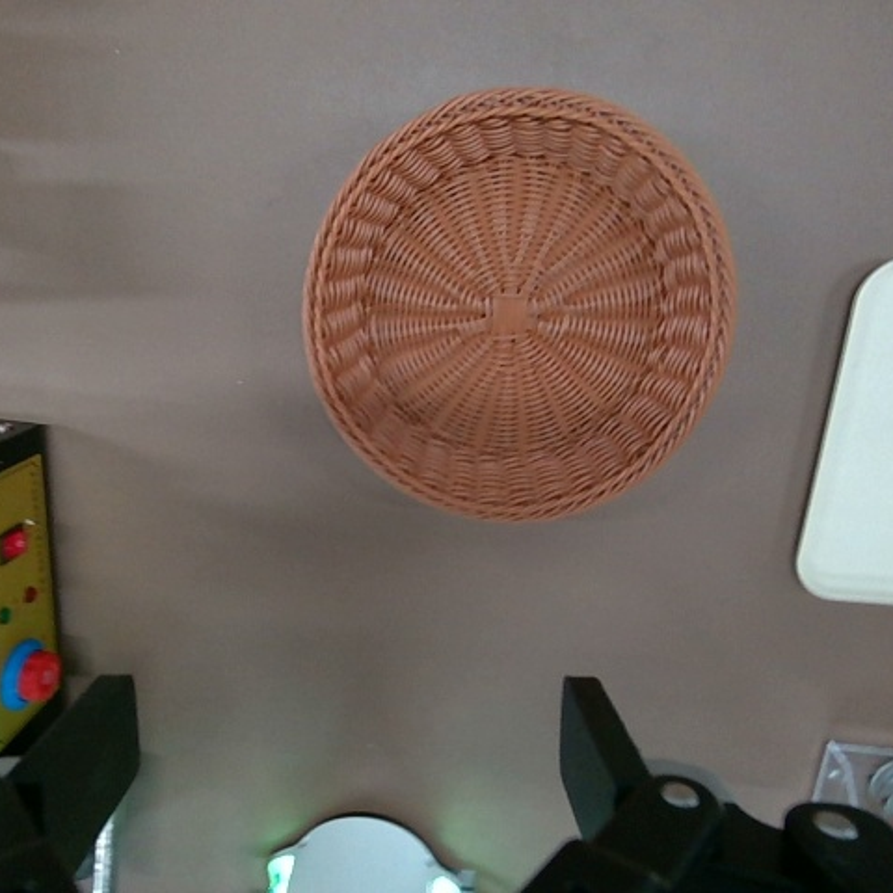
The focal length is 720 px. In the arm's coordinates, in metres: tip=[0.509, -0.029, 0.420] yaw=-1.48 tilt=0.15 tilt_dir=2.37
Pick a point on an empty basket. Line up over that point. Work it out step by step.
Empty basket: pixel (519, 324)
Where the gripper would land: (449, 386)
Offset right in the picture ≈ 0.053 m
Offset up in the picture ≈ 0.047 m
Picture right, in the arm's axes = (cos(yaw), sin(yaw)) = (cos(-1.48), sin(-1.48)) = (0.091, -0.996)
Picture up, in the arm's axes = (-sin(yaw), cos(yaw)) = (0.996, 0.091)
Move = offset right × picture right + offset up × picture up = 0.053 × (0.091, -0.996) + 0.047 × (0.996, 0.091) = (0.052, -0.049) m
Target = tip + move = (0.509, -0.029) + (0.052, -0.049) = (0.561, -0.078) m
Length of the move = √(0.052² + (-0.049)²) = 0.071 m
Lined up before the move (within 0.02 m)? 0.071 ≥ 0.02, so no
